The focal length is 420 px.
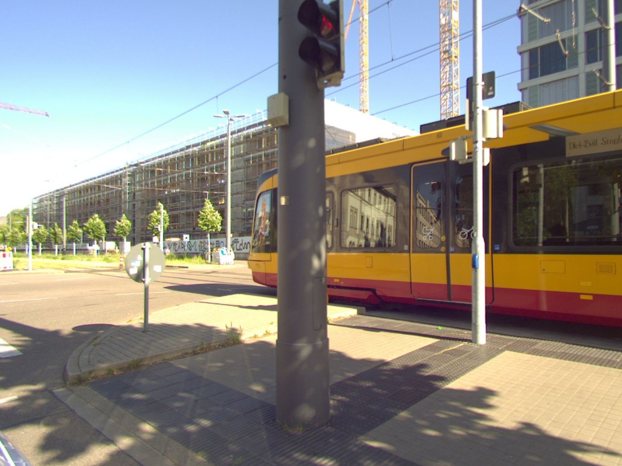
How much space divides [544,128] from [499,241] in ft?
5.74

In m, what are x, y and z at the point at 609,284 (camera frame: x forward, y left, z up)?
(5.22, -3.84, -0.65)

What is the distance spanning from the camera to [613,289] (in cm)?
519

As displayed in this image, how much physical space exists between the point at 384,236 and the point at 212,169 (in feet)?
243

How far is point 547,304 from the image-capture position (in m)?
5.77

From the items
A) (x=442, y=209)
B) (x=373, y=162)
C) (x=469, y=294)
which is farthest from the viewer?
(x=373, y=162)

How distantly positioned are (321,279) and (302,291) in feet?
2.22

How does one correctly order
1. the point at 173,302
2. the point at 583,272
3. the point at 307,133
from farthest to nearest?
the point at 173,302 → the point at 583,272 → the point at 307,133

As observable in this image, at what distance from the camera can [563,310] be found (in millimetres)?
5605

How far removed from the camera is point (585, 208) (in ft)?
18.1

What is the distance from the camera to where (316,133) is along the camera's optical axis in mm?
3243

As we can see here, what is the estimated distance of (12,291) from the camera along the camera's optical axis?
610 inches

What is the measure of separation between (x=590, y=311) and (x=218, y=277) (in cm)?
1853

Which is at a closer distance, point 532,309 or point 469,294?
point 532,309

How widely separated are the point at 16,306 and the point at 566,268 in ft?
40.4

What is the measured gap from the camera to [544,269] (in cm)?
582

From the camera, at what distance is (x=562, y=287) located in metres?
5.60

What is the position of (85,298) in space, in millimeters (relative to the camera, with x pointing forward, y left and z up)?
(12456, 6397, -1829)

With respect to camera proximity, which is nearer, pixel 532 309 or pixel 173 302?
pixel 532 309

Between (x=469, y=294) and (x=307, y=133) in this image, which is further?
(x=469, y=294)

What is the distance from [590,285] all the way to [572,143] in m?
1.87

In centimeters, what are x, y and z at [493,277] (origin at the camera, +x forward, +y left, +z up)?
(636, -282, -66)

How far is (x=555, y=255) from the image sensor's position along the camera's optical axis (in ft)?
18.6
